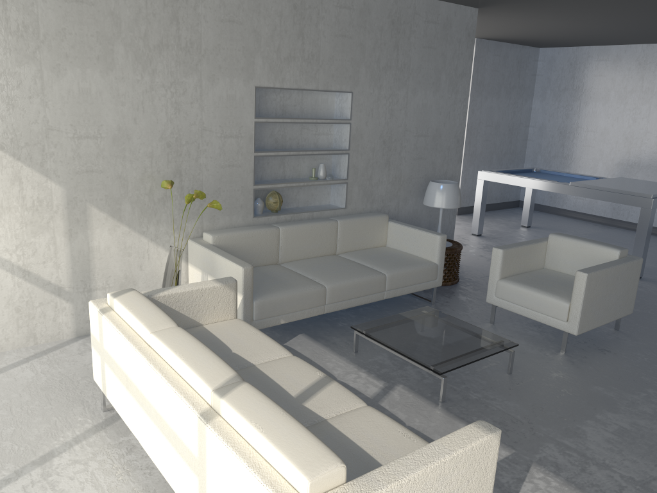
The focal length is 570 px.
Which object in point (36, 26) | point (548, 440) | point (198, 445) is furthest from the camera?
point (36, 26)

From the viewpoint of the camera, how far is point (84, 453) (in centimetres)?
260

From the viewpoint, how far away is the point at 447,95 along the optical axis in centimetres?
543

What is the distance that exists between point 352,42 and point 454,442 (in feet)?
11.9

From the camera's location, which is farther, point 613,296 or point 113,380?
point 613,296

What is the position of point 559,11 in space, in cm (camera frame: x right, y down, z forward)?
(218, -221, 537)

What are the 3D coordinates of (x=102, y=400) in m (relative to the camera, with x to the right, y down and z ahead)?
(-1.16, 0.79, 2.92)

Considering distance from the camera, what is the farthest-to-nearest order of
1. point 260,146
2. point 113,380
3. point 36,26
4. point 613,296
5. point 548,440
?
point 260,146 → point 613,296 → point 36,26 → point 548,440 → point 113,380

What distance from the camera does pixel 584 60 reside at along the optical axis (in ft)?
27.2

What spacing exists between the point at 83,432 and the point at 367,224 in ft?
9.20

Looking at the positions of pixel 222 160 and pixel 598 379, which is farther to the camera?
pixel 222 160

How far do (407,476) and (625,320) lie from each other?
3.66m

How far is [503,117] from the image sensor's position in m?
8.65

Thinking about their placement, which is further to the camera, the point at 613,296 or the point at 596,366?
the point at 613,296

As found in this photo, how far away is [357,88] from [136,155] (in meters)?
1.94

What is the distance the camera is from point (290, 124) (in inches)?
184

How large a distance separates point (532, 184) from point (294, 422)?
549 centimetres

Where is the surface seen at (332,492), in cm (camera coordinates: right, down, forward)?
(1, 67, 155)

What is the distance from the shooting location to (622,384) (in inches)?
138

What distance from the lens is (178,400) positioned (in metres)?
2.00

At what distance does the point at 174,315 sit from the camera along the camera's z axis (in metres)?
3.05

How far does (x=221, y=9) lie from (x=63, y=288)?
2133 mm

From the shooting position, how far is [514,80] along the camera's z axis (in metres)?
8.59
